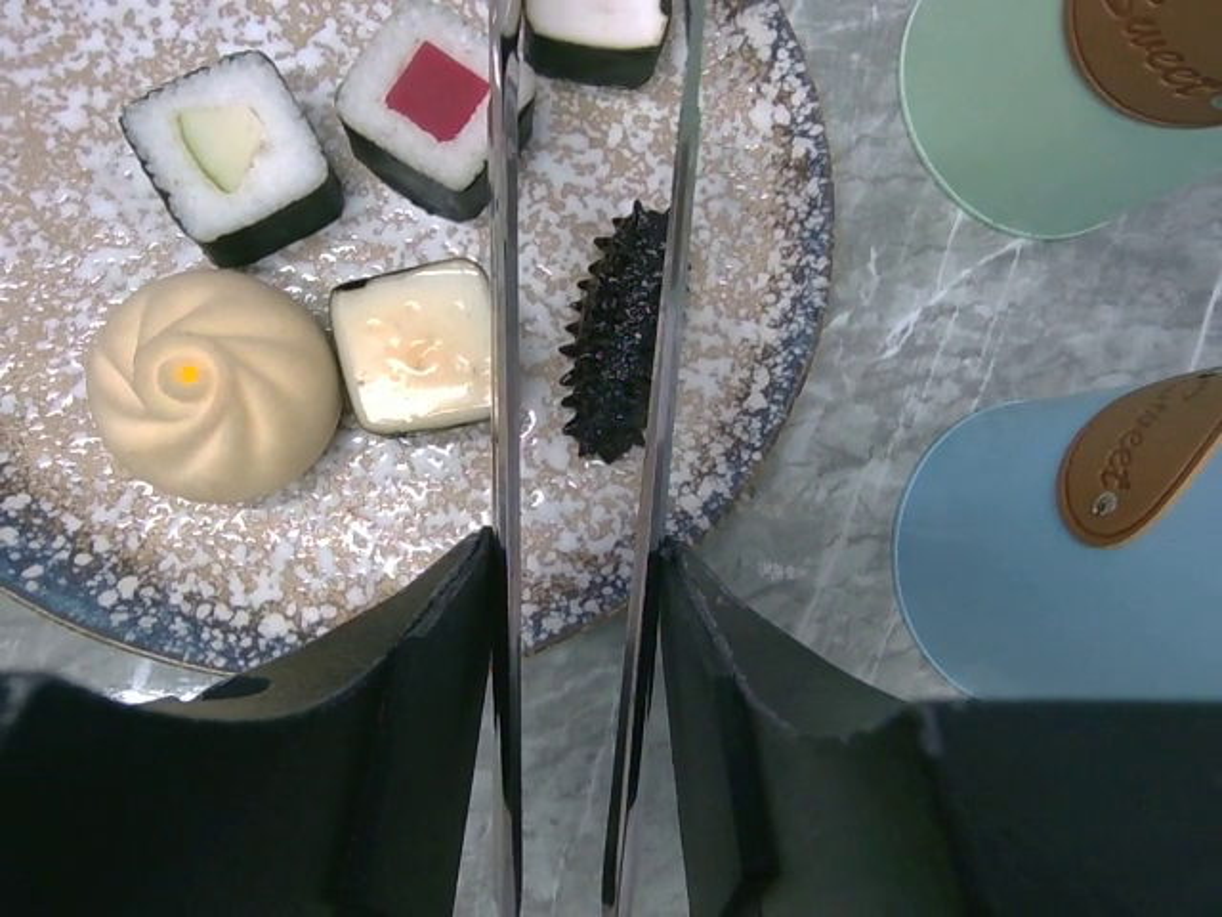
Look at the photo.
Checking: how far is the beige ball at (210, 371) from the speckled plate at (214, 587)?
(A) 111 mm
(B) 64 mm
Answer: B
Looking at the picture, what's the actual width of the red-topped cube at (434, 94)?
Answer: 20 mm
